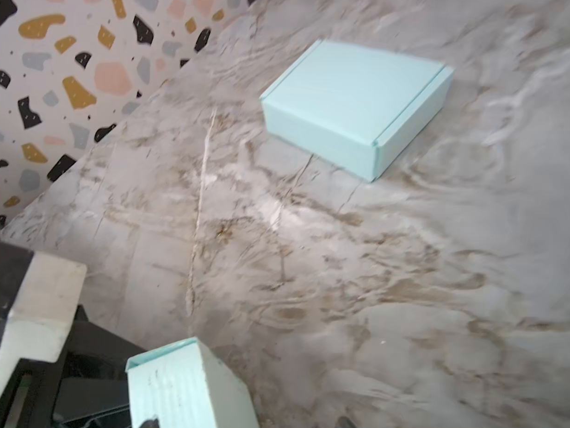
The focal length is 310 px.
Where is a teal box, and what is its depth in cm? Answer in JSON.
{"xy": [353, 101], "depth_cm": 29.5}
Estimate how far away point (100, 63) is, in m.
0.530
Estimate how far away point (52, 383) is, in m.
0.163
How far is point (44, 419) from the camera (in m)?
0.153
